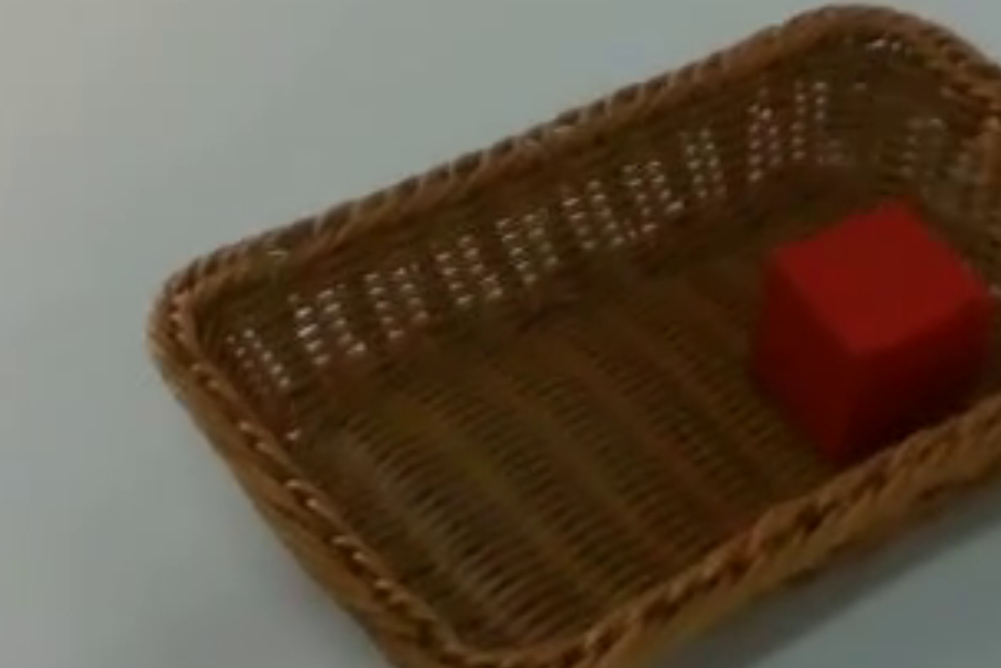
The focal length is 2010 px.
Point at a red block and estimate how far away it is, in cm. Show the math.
Location: (877, 322)
Edges: (760, 383), (976, 275)
Apparent size = sqrt((976 - 760)^2 + (383 - 275)^2) = 241 px
Physical size ≈ 7.5 cm
Depth = focal length * physical size / apparent size = 2010 * 7.5 / 241 = 62.6 cm
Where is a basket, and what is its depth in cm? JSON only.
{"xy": [474, 388], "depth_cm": 64.4}
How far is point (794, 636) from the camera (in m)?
0.591
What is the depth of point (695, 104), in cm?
66.9
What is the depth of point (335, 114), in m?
0.764
